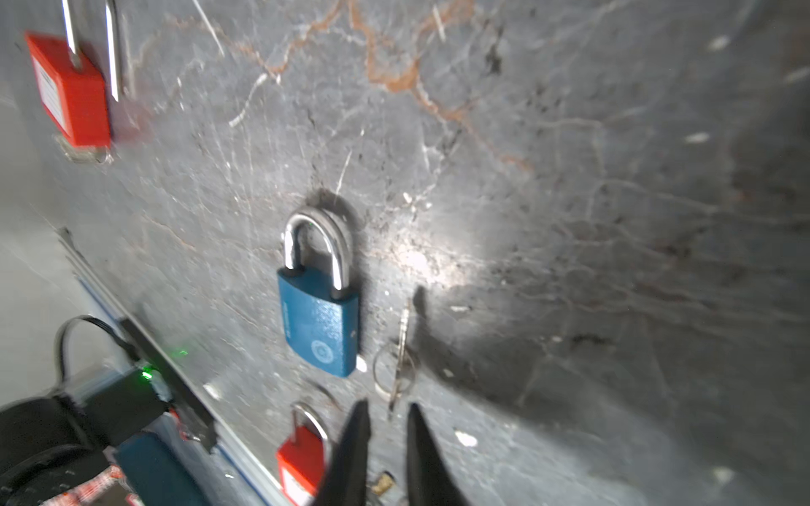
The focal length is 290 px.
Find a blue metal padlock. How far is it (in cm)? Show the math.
Position in the image: (319, 299)
Opposite edges: (305, 206), (330, 373)
Span in pixels = √((330 − 305)² + (373 − 206)²) = 169 px
Actual span ≈ 6.2 cm
Depth = focal length × actual span / span in pixels = 290 × 6.2 / 169 = 10.6 cm
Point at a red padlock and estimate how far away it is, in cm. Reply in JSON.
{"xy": [302, 456], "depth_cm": 16.5}
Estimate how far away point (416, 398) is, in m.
0.113
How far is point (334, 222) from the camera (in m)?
0.102
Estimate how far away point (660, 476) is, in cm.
7.2
